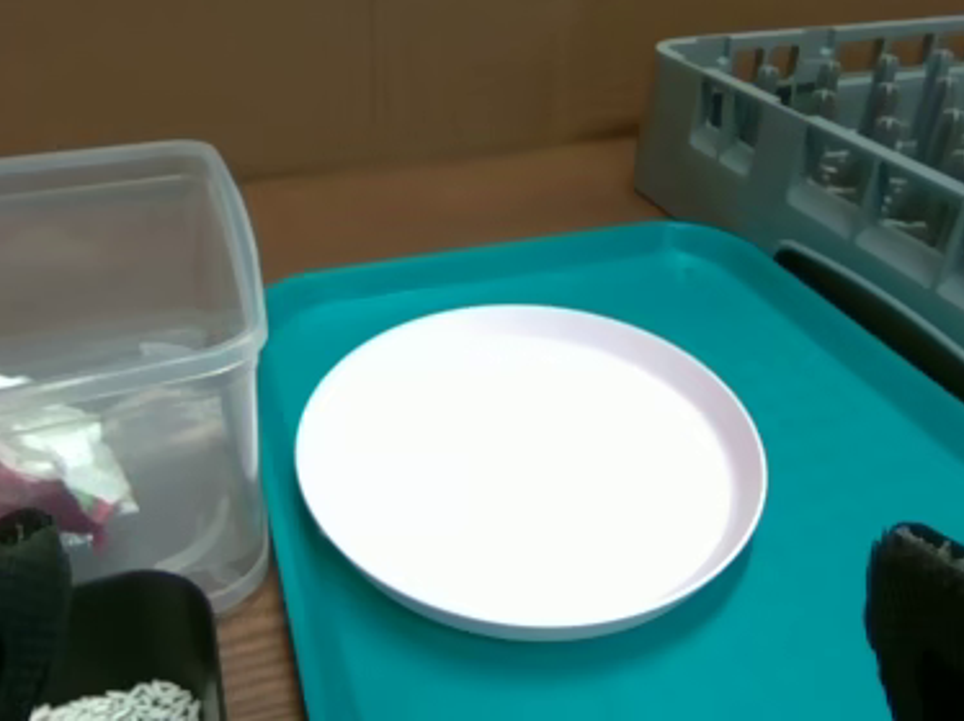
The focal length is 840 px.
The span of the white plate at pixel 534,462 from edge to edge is 18.3 cm.
